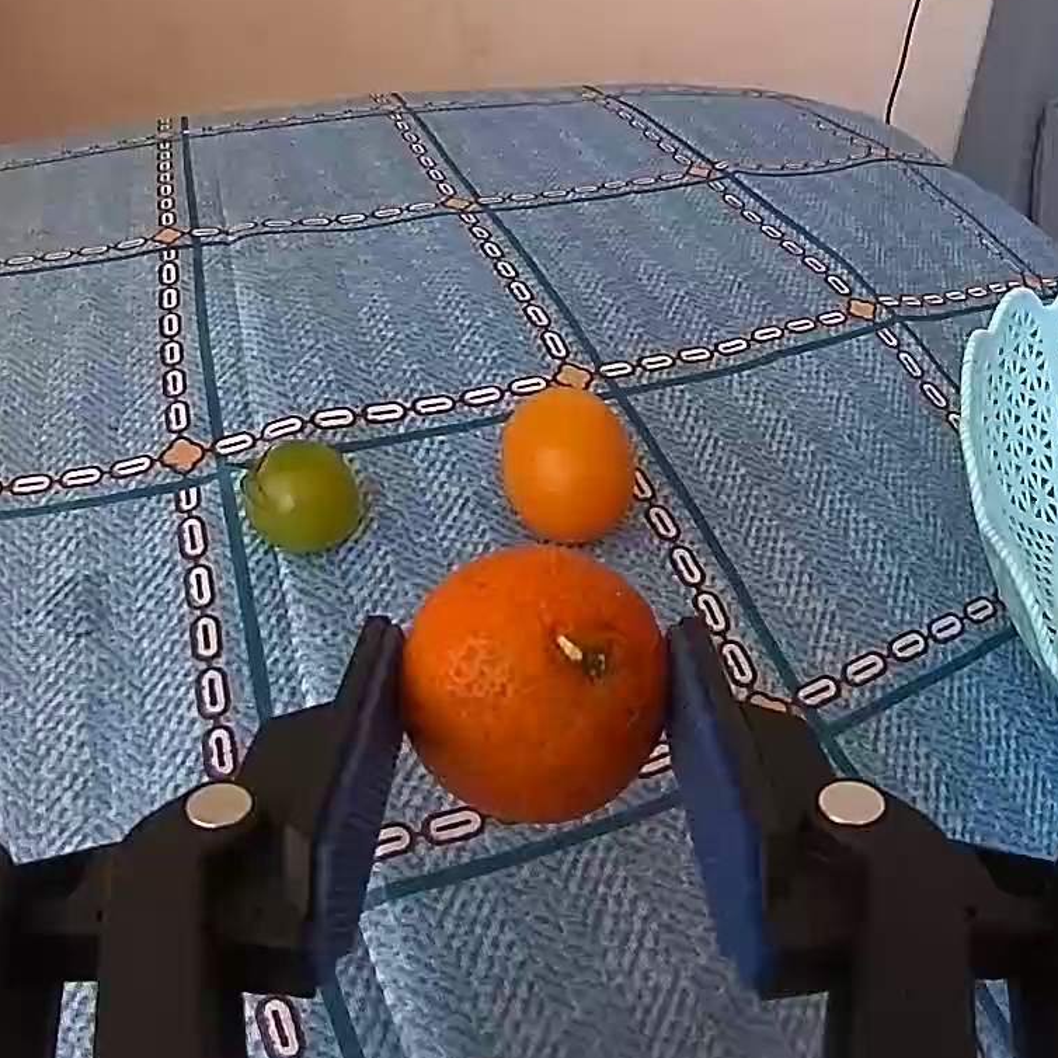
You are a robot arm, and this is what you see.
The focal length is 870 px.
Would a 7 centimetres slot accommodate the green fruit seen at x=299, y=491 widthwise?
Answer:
Yes.
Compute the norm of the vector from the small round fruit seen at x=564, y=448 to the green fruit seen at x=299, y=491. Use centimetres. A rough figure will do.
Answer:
7 centimetres.
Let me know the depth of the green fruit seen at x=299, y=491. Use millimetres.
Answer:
207 millimetres.
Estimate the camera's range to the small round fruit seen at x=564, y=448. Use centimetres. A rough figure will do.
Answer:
22 centimetres.
